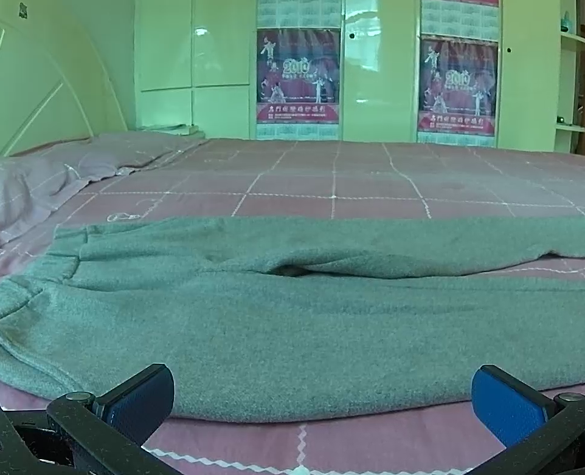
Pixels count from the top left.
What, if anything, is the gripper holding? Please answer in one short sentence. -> The gripper is not holding anything.
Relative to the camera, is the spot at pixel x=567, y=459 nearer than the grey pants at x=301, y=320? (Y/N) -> Y
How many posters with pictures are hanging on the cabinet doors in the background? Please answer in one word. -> Two
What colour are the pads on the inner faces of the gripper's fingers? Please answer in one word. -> Blue
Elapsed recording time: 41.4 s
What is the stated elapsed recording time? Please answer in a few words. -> 41.4 seconds
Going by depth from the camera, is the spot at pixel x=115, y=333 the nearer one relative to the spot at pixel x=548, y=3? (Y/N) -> Y
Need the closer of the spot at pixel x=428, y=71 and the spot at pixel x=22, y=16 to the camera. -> the spot at pixel x=22, y=16
